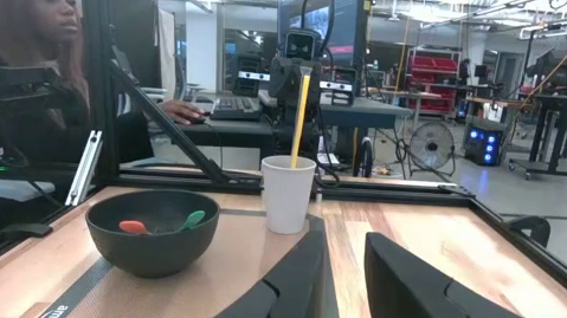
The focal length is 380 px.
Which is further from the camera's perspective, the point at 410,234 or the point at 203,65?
the point at 203,65

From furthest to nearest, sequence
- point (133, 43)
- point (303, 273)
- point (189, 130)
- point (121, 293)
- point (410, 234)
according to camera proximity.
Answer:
point (133, 43) > point (189, 130) > point (410, 234) > point (121, 293) > point (303, 273)

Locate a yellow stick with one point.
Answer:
(301, 111)

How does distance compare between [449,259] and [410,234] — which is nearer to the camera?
[449,259]

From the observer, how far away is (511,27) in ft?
17.388

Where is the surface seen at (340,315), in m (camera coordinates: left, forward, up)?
(-0.061, 0.397, -0.168)

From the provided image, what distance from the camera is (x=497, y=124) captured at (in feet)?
16.690

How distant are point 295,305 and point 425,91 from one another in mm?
5820

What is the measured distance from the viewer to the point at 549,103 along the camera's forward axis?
4.690 metres

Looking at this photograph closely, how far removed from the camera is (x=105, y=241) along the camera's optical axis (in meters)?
0.412

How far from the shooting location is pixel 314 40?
0.583 metres

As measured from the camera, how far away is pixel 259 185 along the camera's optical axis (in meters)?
0.788

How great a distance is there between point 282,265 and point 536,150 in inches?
235.45

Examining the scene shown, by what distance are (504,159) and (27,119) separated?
233.17 inches

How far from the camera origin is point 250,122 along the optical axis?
1277mm

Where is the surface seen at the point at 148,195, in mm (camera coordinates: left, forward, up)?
(183, 530, -51)

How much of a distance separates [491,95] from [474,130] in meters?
0.604

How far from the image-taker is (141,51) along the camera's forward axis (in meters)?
3.609
